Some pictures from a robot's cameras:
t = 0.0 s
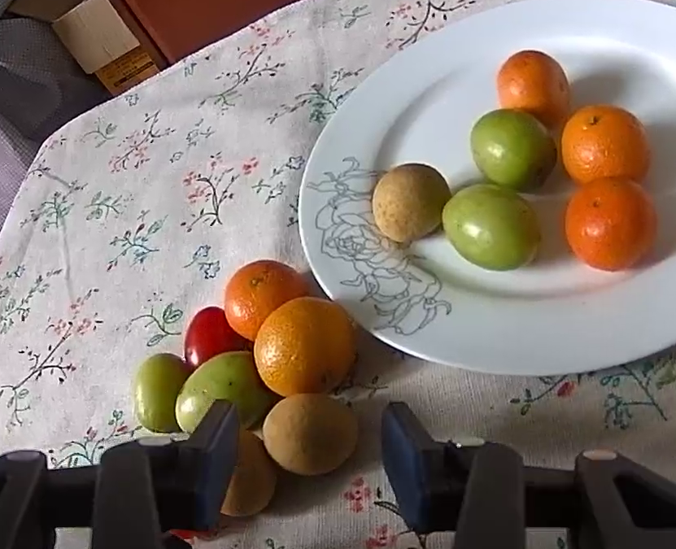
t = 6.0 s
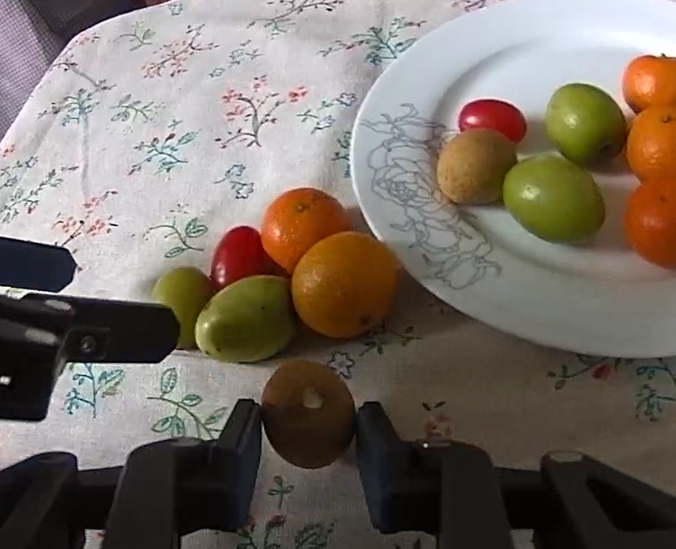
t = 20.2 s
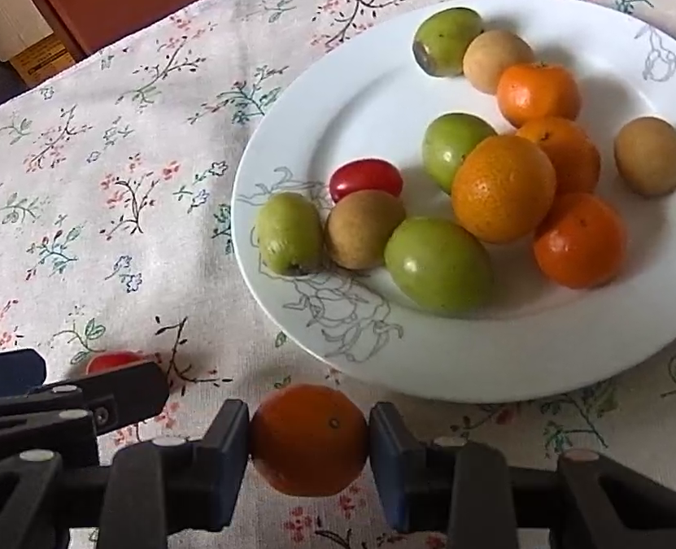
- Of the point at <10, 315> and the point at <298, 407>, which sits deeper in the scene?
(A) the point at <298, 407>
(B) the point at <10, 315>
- B
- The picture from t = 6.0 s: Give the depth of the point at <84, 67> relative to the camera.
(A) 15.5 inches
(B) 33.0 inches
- A
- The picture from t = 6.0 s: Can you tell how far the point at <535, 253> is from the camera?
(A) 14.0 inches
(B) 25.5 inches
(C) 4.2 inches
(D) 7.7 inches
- D
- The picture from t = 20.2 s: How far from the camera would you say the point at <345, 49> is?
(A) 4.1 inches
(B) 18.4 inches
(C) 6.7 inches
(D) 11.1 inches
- D
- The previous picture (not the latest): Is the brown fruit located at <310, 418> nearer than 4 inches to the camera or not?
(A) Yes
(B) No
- B
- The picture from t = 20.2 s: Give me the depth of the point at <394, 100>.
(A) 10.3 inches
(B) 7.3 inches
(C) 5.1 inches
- A
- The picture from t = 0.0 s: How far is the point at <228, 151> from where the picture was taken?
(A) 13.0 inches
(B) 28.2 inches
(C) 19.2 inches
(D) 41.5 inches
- A
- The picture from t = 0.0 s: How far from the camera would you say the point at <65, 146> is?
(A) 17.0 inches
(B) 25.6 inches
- A
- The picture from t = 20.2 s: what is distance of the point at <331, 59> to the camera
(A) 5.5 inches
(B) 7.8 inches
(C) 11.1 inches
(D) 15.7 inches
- C
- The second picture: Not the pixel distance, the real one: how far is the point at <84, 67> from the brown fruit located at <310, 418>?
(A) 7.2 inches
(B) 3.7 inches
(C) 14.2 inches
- C
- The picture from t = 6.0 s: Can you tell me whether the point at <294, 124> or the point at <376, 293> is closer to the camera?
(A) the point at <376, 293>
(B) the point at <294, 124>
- A
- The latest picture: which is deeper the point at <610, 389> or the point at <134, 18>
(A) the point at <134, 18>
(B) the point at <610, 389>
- A
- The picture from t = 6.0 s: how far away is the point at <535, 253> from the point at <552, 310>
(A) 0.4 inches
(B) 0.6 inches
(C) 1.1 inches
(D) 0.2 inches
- C
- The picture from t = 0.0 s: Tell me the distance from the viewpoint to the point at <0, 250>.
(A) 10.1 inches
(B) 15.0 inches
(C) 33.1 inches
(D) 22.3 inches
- B
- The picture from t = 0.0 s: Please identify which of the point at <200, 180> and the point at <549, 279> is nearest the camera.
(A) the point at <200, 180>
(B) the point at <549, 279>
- B
